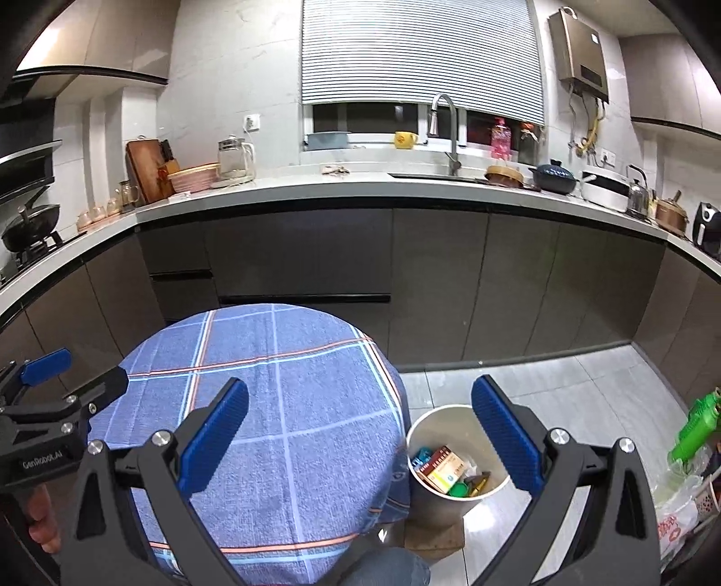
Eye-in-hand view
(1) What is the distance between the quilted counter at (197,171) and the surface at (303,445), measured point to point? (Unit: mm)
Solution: can't see any quilted counter
(2) please estimate depth for the surface at (511,442)
(Unit: mm)
Solution: 75
(3) What is the Euclidean distance between the white counter at (361,189) and the surface at (550,99)? (Unit: mm)
Solution: 1407
